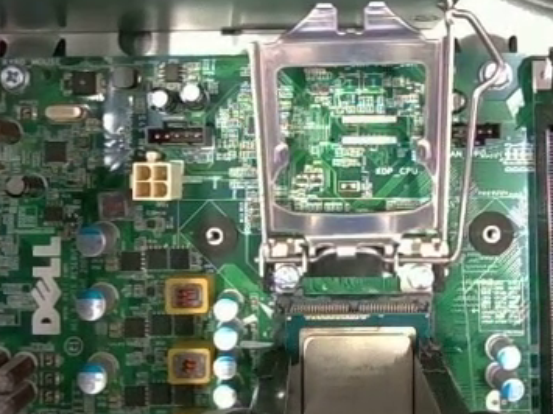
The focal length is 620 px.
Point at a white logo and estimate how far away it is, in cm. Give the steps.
Pixel: (47, 293)
Endpoints: (45, 245), (45, 335)
Size in the image = 335 - 245 = 90 px
Actual size ≈ 2.5 cm
Distance from the camera = focal length × actual size / size in the image = 620 × 2.5 / 90 = 17.2 cm
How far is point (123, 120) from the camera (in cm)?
17.0
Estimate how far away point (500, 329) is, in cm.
16.8
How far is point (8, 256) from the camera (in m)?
0.169
